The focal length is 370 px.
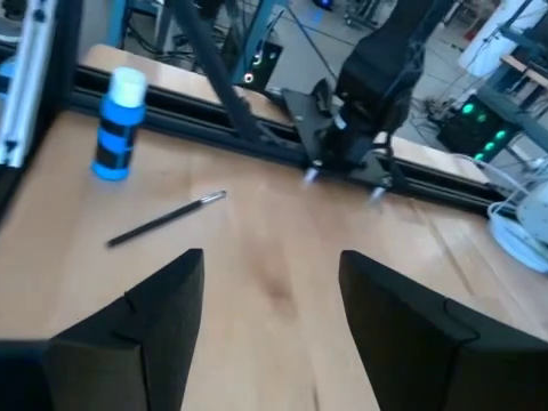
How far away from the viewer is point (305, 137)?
1.656 feet

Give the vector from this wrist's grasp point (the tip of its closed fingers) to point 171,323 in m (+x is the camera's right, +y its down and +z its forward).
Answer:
(-0.021, 0.006, -0.038)

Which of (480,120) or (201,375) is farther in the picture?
(480,120)

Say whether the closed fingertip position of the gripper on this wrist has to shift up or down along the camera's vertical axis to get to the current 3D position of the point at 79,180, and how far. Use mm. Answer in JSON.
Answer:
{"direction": "up", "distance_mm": 40}

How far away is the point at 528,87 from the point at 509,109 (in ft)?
1.254

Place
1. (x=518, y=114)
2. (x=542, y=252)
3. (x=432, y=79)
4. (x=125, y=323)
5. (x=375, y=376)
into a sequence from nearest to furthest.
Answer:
(x=125, y=323) → (x=375, y=376) → (x=542, y=252) → (x=518, y=114) → (x=432, y=79)

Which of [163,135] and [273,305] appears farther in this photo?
[163,135]

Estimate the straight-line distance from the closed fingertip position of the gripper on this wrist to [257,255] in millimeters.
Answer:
238

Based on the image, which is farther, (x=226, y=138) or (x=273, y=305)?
(x=226, y=138)

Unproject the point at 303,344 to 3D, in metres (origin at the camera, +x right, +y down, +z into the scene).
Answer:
(0.022, 0.110, 0.297)

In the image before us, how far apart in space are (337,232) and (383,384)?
343mm

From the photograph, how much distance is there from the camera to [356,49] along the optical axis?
1.407 feet

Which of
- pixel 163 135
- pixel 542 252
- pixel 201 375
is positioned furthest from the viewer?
pixel 542 252

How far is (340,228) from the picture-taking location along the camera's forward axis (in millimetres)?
433

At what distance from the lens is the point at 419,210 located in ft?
1.787

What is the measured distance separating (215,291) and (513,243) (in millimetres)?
476

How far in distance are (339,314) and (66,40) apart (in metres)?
0.359

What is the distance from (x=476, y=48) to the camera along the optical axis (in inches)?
153.05

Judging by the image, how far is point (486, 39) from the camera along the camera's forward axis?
381.2cm

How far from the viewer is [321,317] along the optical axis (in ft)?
1.065

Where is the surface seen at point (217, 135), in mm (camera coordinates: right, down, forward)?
(-68, -83, 436)

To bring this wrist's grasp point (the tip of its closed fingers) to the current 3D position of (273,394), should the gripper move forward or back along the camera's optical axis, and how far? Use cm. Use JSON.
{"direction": "forward", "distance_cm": 14.7}

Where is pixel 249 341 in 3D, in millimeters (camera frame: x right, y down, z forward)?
(-19, 102, 278)

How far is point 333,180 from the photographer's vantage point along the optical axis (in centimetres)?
50.5

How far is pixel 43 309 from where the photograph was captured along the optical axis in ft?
0.747

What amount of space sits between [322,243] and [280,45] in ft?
6.188

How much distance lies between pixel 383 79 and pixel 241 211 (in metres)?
0.210
